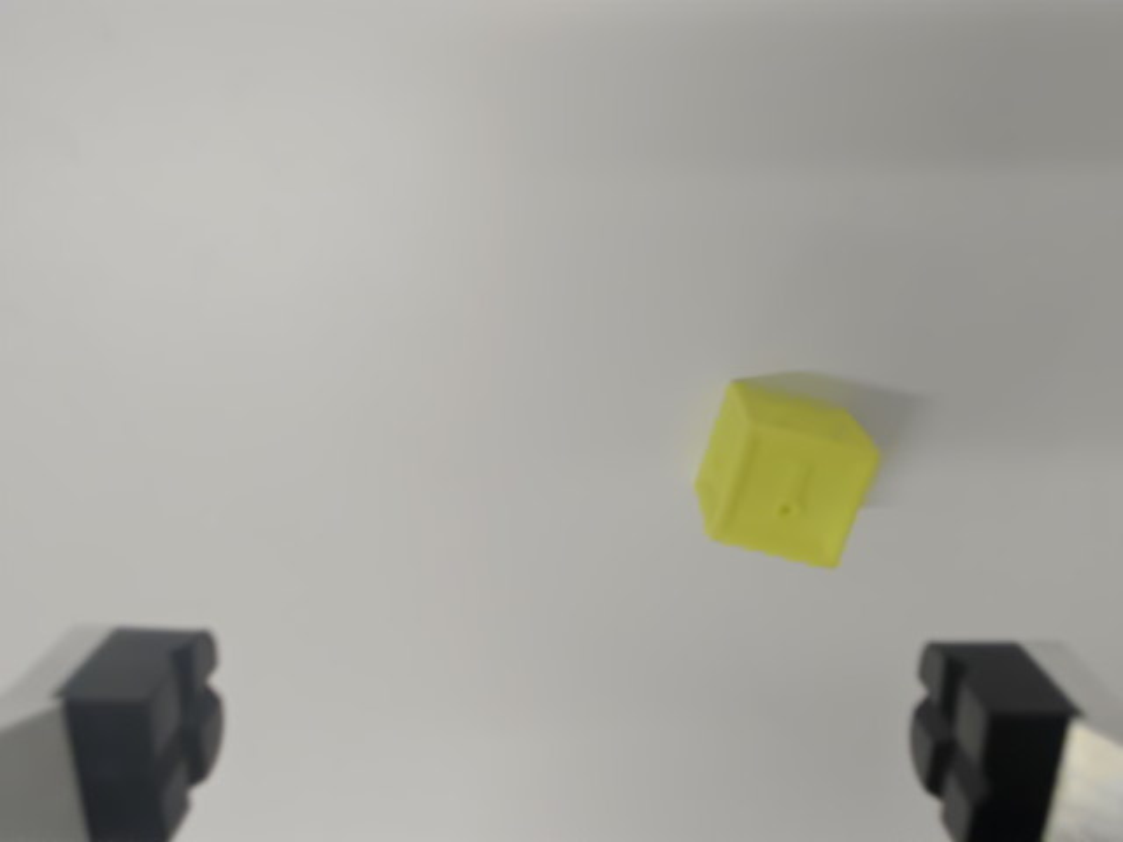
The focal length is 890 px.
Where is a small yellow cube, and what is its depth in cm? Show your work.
Position in the image: (786, 474)
Opposite edges: (707, 453), (862, 498)
Size in pixels = sqrt((862 - 707)^2 + (498 - 453)^2) = 161 px
Real size: about 6.7 cm
Distance = focal length * real size / size in pixels = 890 * 6.7 / 161 = 37.0 cm
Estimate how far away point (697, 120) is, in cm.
35.6
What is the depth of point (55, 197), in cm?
36.7
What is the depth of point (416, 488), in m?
0.412
